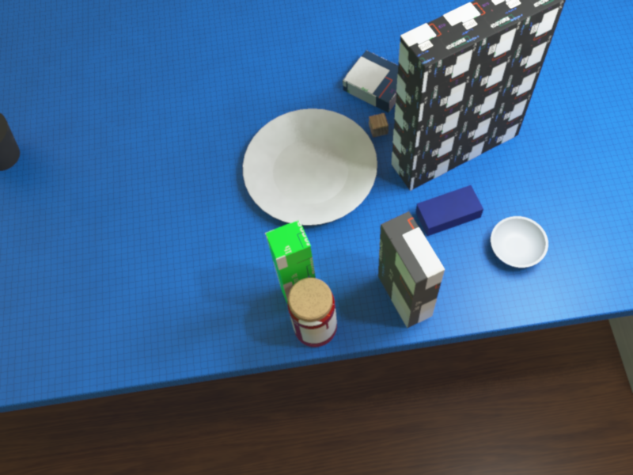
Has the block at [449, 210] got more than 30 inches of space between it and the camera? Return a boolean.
true
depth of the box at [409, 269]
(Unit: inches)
34.1 inches
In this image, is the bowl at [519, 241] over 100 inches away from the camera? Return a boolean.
false
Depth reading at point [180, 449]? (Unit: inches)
65.4 inches
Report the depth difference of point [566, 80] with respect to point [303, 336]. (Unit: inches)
8.1 inches
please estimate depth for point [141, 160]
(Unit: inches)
45.7 inches
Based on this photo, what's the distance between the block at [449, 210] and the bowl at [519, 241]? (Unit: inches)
4.5 inches
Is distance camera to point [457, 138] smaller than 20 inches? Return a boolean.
false
